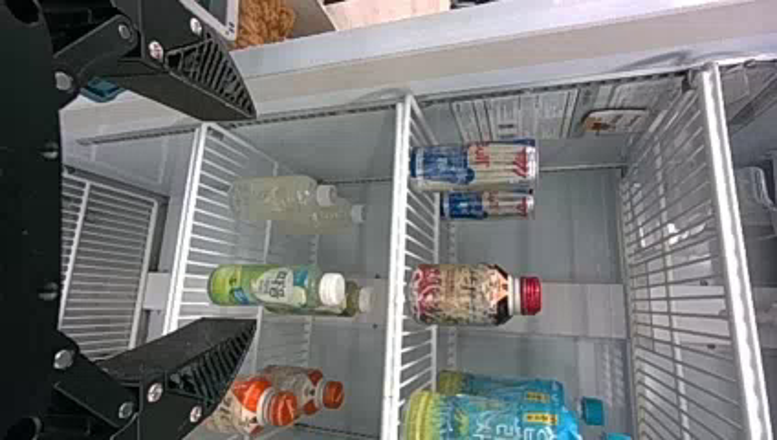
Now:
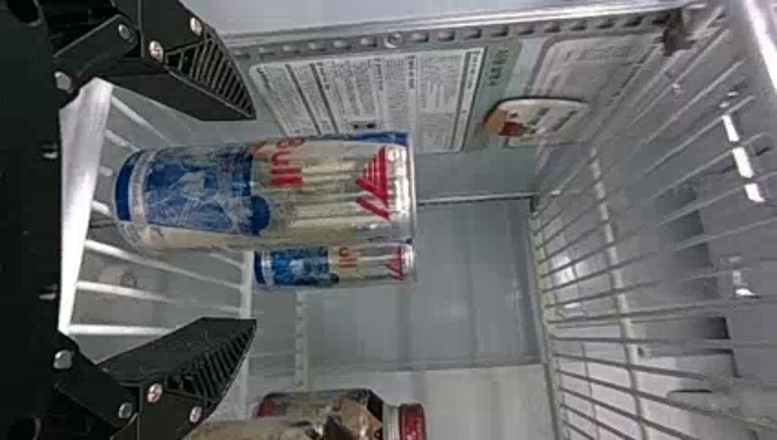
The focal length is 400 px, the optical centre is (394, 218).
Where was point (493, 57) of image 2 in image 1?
[584, 93]
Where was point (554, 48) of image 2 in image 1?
[620, 87]
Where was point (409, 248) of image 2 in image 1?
[530, 197]
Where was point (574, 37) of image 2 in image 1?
[630, 82]
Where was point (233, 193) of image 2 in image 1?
[459, 166]
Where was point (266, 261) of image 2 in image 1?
[446, 203]
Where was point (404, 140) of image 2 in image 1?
[533, 143]
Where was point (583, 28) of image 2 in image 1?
[634, 79]
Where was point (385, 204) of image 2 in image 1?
[524, 171]
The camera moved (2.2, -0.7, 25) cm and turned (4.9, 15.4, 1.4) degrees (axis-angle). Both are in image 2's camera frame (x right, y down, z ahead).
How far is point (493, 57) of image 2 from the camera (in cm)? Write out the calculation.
In image 1: (584, 93)
Lens distortion: small
With the camera's turn undone = (584, 93) rotated by (-4.9, -15.4, -1.4) degrees = (460, 135)
Disparity in y = 135 - 57 = 78 px
Pixels from centre = 135 - 218 = -83 px
Depth = (focal length * move down - pixels from centre * move ahead) / disparity = (400 * (-0.7) - (-83) * 25) / 78 = (-280 - (-2075)) / 78 = 1795 / 78 = 23.0 cm
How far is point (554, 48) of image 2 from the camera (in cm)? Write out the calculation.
In image 1: (620, 87)
Lens distortion: small
With the camera's turn undone = (620, 87) rotated by (-4.9, -15.4, -1.4) degrees = (489, 132)
Disparity in y = 132 - 48 = 84 px
Pixels from centre = 132 - 218 = -86 px
Depth = (focal length * move down - pixels from centre * move ahead) / disparity = (400 * (-0.7) - (-86) * 25) / 84 = (-280 - (-2150)) / 84 = 1870 / 84 = 22.3 cm
